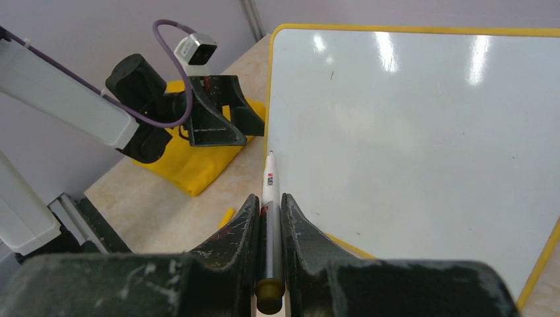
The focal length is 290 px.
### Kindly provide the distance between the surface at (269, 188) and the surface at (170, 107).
34.6 cm

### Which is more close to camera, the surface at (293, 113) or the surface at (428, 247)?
The surface at (428, 247)

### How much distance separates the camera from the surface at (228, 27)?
87.1 cm

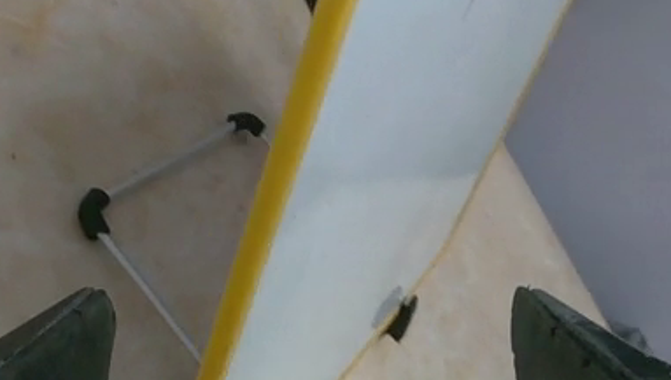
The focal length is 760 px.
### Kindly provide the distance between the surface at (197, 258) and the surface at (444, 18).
22.5 cm

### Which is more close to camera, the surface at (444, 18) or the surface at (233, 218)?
The surface at (444, 18)

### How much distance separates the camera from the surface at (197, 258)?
39.2 cm

